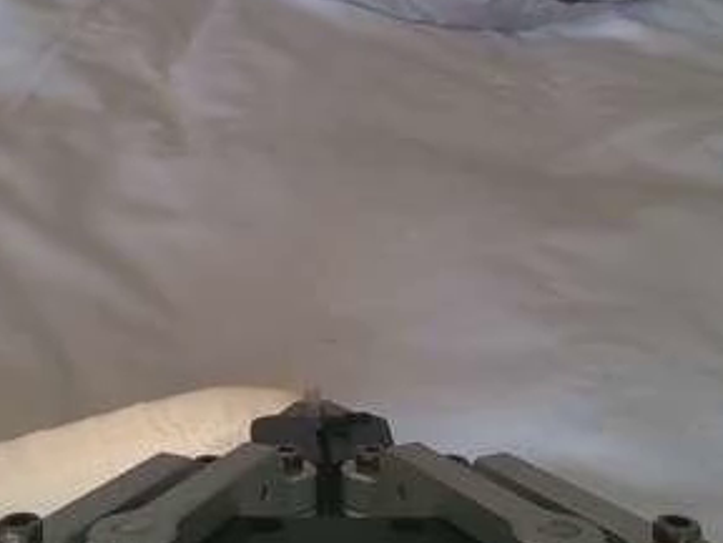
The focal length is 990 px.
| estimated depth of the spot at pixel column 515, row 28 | 34.0 inches |
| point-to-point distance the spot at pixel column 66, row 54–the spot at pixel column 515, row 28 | 15.5 inches |
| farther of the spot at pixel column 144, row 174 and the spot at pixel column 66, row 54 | the spot at pixel column 66, row 54 |
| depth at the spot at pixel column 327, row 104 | 26.4 inches |
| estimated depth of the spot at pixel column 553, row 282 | 20.3 inches |
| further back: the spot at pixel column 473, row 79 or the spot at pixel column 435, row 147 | the spot at pixel column 473, row 79 |
